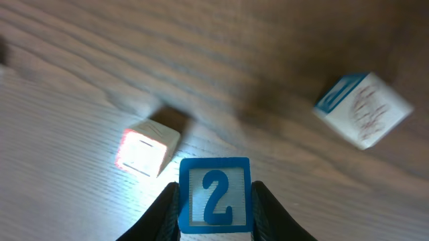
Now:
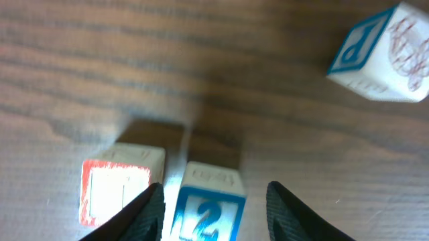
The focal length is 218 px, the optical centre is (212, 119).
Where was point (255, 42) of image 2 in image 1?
[263, 69]
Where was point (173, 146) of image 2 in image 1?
[185, 131]
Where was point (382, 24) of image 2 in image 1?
[354, 85]
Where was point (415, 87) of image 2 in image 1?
[363, 138]
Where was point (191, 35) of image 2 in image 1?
[216, 53]
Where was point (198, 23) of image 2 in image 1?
[224, 46]
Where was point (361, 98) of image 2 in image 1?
[336, 132]
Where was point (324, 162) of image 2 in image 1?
[294, 172]
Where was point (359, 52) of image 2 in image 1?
[334, 100]
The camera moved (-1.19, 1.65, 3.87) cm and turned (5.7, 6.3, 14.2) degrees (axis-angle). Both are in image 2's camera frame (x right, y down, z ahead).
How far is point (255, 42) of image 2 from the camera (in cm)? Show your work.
Same point in image 1: (263, 69)
Lens distortion: small
With the camera's turn undone = (263, 69) rotated by (-5.7, -6.3, -14.2) degrees = (227, 84)
Parallax in y = 84 - 42 = 42 px
Pixels from centre = 84 - 119 = -35 px
Depth = (focal length * move down - pixels from centre * move ahead) / parallax = (218 * 1.65 - (-35) * 3.87) / 42 = (359.7 - (-135.45)) / 42 = 495.15 / 42 = 11.8 cm
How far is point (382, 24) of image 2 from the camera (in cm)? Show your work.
Same point in image 1: (354, 85)
Lens distortion: small
With the camera's turn undone = (354, 85) rotated by (-5.7, -6.3, -14.2) degrees = (311, 80)
Parallax in x = 311 - 382 = -71 px
Pixels from centre = 311 - 212 = 99 px
Depth = (focal length * move right - pixels from centre * move ahead) / parallax = (218 * (-1.19) - 99 * 3.87) / (-71) = (-259.42 - 383.13) / (-71) = -642.55 / (-71) = 9.0 cm
